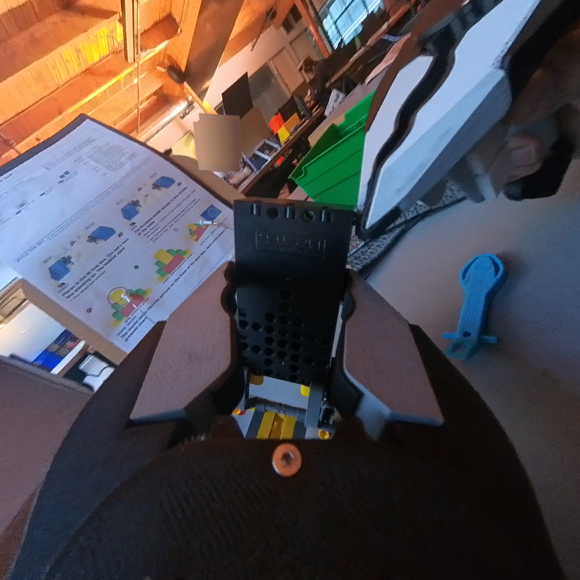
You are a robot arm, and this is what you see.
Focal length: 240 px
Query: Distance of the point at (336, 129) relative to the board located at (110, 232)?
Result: 47 cm.
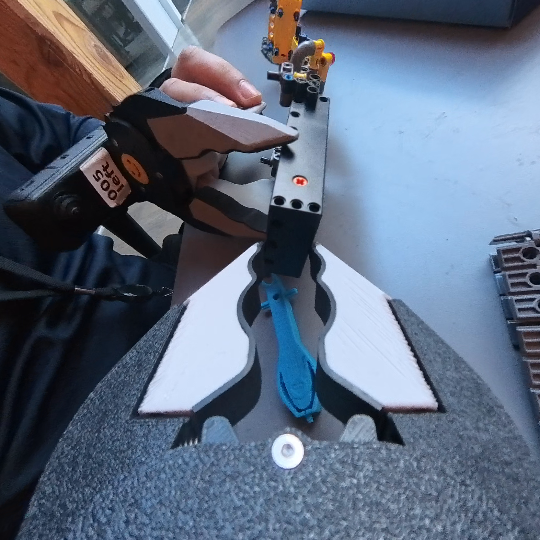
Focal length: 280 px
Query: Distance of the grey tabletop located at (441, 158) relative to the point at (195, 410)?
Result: 21 cm.
